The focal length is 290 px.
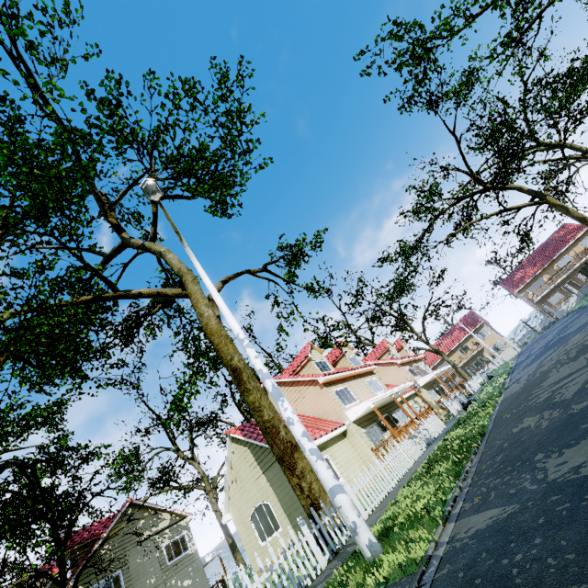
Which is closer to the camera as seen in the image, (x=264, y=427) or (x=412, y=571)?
(x=412, y=571)

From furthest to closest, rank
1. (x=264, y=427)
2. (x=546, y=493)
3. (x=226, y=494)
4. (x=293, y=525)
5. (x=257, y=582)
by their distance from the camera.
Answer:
(x=226, y=494)
(x=293, y=525)
(x=264, y=427)
(x=257, y=582)
(x=546, y=493)

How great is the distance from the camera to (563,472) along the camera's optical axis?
314 cm

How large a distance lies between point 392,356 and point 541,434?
2871 centimetres

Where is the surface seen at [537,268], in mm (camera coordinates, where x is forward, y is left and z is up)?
(47656, -39391, 4095)

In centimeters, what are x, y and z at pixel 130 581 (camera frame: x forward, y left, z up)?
(2059, 1149, -2011)

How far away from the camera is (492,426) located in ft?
27.1

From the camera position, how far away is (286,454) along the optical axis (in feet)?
35.2

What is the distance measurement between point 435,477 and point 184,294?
509 inches

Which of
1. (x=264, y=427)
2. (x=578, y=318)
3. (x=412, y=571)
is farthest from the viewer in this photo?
(x=578, y=318)

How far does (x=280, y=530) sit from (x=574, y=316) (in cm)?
2597

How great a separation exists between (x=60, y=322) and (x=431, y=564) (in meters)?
17.1

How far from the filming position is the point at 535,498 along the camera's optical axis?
310 cm

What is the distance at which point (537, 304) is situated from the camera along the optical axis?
4719 cm

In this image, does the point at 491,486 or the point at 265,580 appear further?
the point at 265,580

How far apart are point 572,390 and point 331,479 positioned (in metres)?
4.85

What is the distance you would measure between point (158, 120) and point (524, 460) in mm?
21164

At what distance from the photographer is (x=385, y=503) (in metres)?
8.87

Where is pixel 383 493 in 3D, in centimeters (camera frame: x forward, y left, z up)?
(991, -302, -673)

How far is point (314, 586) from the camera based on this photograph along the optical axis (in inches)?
237

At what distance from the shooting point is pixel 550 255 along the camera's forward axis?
46.7 metres

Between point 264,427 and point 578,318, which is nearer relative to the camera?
point 264,427

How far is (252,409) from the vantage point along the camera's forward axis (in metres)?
11.7
